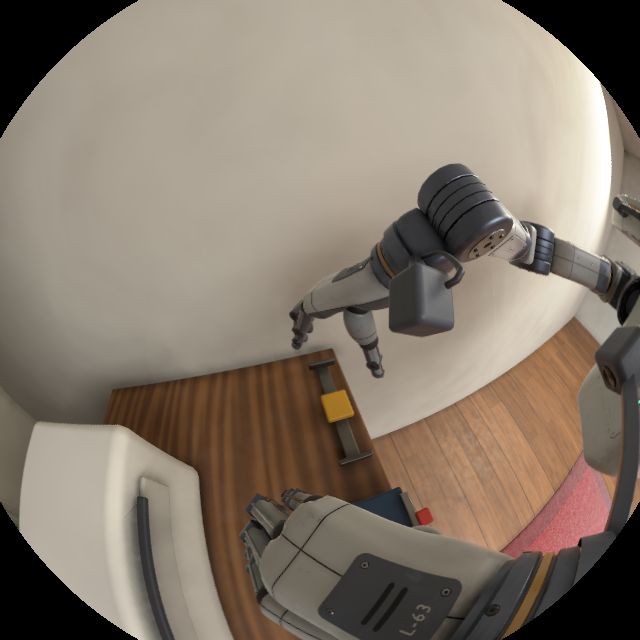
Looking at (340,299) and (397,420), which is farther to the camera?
(397,420)

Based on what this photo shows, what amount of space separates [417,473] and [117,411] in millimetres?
1443

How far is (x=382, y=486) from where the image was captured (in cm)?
29.5

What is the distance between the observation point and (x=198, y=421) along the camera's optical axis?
398 mm

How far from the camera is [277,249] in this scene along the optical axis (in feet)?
1.170

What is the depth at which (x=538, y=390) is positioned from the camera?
1.216 metres

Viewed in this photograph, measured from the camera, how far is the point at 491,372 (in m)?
1.223

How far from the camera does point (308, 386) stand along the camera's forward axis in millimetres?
468

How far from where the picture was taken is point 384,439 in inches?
47.39

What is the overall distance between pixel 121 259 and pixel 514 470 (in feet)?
6.811

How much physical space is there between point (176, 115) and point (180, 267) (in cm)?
25.4

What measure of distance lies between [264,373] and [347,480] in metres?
0.300

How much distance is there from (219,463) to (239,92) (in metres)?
0.616

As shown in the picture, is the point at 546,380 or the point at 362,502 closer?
the point at 362,502

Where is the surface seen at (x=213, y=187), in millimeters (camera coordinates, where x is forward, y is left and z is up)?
(262, 158, 197)

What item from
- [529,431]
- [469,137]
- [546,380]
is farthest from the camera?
[546,380]

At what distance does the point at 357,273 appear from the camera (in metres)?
0.191

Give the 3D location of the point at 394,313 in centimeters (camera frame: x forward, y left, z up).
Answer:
(9.0, -3.1, 0.3)

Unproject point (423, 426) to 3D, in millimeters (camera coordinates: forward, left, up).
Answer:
(1233, -681, -700)

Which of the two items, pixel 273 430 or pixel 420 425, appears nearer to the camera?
pixel 273 430

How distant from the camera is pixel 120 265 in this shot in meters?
0.275

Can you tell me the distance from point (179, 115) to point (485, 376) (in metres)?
1.847

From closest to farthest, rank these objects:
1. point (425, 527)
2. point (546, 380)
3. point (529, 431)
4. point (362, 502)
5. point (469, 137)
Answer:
1. point (425, 527)
2. point (362, 502)
3. point (469, 137)
4. point (529, 431)
5. point (546, 380)
